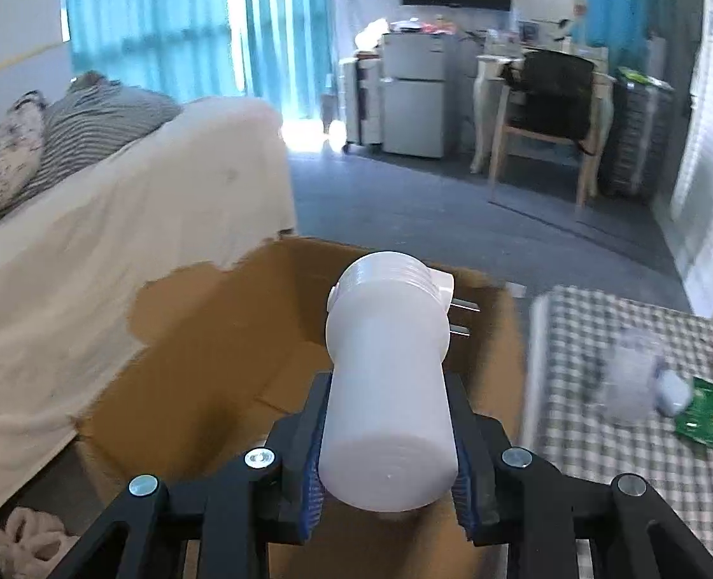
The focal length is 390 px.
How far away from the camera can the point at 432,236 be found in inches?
63.72

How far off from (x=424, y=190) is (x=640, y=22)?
5.812ft

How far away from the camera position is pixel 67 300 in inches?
29.16

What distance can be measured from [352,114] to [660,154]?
1.925 meters

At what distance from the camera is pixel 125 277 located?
2.943ft

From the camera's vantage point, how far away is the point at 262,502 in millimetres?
71

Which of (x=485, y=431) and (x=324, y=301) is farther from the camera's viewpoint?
(x=324, y=301)

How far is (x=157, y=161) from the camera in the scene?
36.74 inches

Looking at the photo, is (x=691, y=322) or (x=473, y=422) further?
(x=691, y=322)

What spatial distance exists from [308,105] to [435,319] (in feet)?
10.750

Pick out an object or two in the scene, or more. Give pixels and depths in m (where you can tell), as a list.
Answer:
- white-covered sofa (82, 244): 0.766 m
- clear plastic container (626, 384)
- green packet (709, 413): 0.264 m
- open cardboard box (222, 359): 0.362 m
- pale blue case (673, 394): 0.296 m

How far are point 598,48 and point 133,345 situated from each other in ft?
8.713

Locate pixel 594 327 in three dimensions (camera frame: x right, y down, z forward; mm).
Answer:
(285, 47, 408)

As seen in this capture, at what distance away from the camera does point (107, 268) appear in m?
0.841

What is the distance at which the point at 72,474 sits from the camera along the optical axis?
72.4 cm

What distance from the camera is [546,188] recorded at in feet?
6.466

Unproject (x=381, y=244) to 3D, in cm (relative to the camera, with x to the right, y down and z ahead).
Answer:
(10.2, -18.6, 159.8)

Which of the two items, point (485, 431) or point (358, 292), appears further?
point (358, 292)
